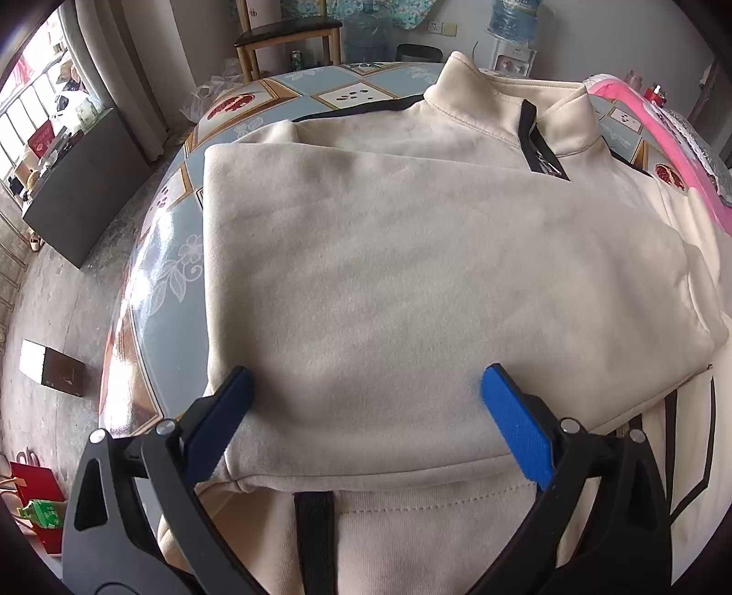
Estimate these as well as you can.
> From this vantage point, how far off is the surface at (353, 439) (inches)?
Around 3.7 in.
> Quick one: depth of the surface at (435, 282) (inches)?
Roughly 5.0 in from the viewpoint.
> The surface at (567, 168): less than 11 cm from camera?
No.
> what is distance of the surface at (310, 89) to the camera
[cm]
Around 24.6 cm.
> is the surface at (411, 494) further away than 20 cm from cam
No.
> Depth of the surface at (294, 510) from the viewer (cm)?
Roughly 8.5 cm.
